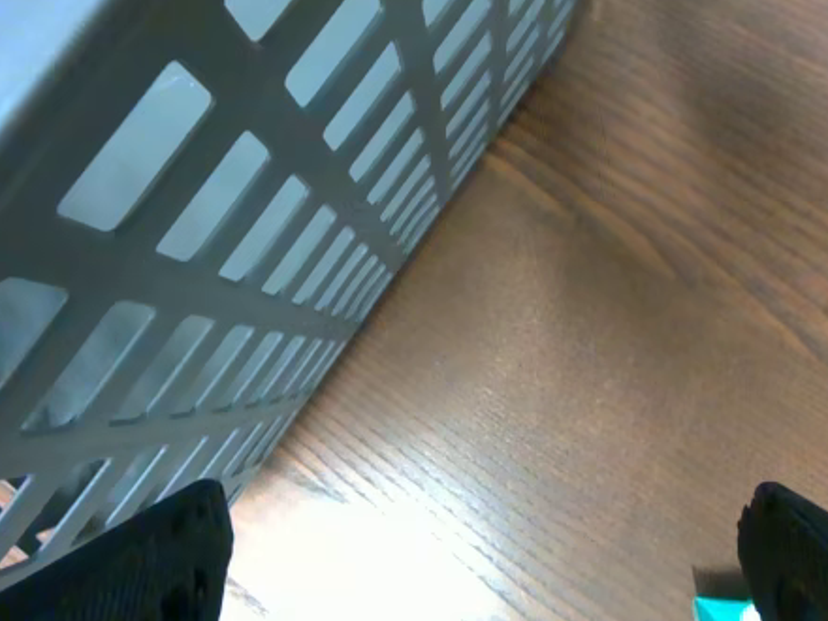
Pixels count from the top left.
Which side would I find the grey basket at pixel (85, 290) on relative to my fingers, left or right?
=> left
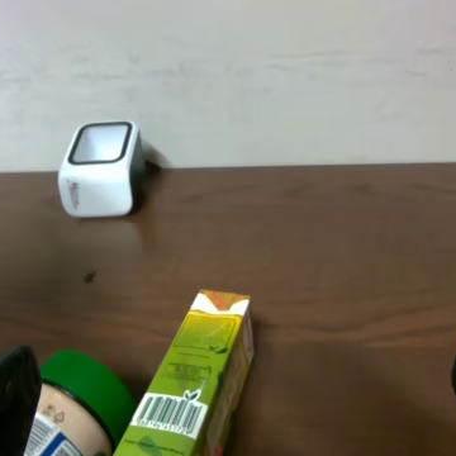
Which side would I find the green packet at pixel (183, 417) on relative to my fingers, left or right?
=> left
